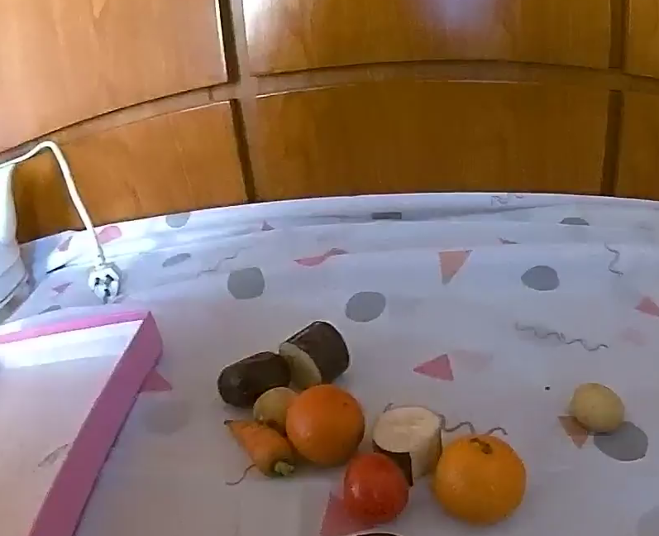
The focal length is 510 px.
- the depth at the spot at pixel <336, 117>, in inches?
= 20.0
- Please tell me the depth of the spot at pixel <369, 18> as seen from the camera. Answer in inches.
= 18.0
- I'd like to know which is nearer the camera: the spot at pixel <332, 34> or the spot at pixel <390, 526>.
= spot at pixel <390, 526>
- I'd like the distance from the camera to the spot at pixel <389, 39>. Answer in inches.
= 18.3
